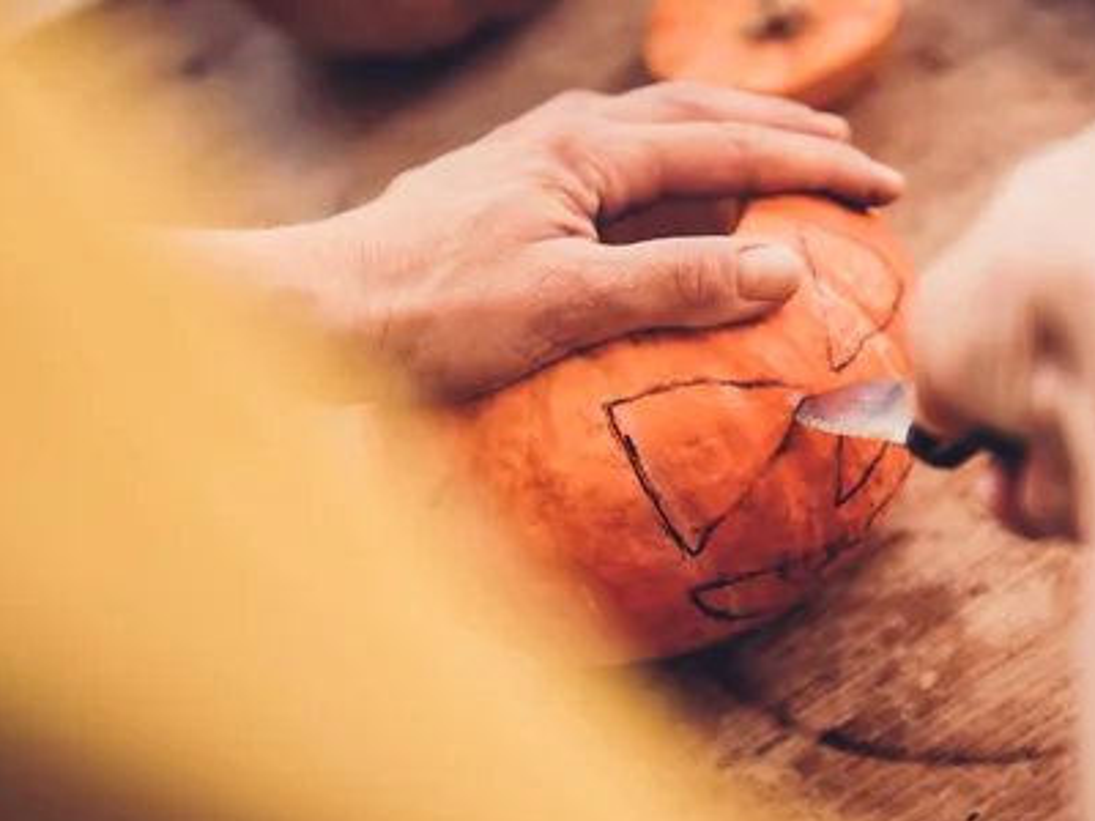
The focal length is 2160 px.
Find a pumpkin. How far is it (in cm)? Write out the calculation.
Location: (704, 450)
Edge pixels: (551, 570), (907, 275)
Span in pixels = √((907 − 551)² + (570 − 275)²) = 462 px
Actual span ≈ 13.2 cm
Distance = focal length × actual span / span in pixels = 2160 × 13.2 / 462 = 61.7 cm
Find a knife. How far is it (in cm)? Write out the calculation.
Location: (899, 425)
Edge pixels: (803, 400), (1022, 458)
Span in pixels = √((1022 − 803)² + (458 − 400)²) = 227 px
Actual span ≈ 6.2 cm
Distance = focal length × actual span / span in pixels = 2160 × 6.2 / 227 = 59.0 cm
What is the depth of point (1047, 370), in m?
0.493
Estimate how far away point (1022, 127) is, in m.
0.762
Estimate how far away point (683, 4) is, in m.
0.796
